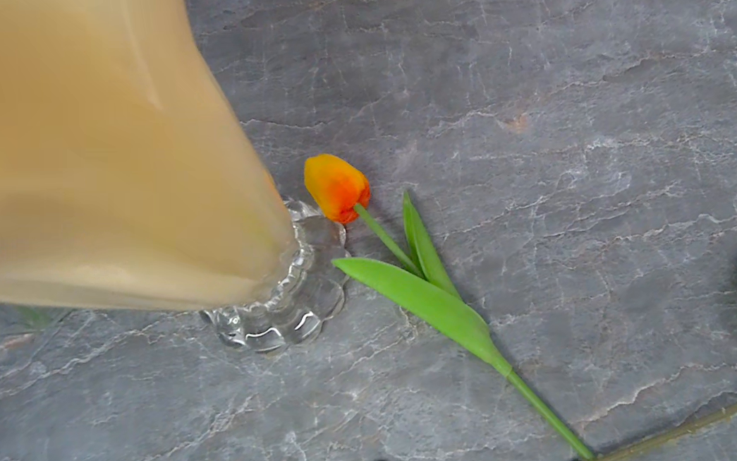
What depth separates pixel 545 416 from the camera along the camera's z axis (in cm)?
24.2

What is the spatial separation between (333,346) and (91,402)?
5.58 inches

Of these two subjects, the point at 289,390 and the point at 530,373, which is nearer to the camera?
the point at 530,373

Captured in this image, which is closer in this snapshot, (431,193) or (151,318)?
(431,193)

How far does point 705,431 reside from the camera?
0.22 meters

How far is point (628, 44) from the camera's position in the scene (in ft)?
1.00

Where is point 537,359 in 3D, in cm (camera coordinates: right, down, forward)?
(9.7, 6.8, 25.5)

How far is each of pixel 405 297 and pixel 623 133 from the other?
0.17m

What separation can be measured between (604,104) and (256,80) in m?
0.25

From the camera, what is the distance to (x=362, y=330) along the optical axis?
0.29 metres

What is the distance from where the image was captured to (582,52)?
0.31 m

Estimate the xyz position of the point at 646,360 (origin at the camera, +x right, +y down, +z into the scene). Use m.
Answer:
(0.155, 0.068, 0.239)

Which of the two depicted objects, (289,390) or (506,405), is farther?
(289,390)

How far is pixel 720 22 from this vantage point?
29.2cm

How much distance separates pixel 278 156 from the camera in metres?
0.34

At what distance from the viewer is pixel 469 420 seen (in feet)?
0.84

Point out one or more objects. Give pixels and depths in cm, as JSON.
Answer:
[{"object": "orange tulip", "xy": [336, 186], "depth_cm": 28.9}, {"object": "table", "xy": [671, 104], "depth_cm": 28.1}]

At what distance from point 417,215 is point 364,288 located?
0.05 metres
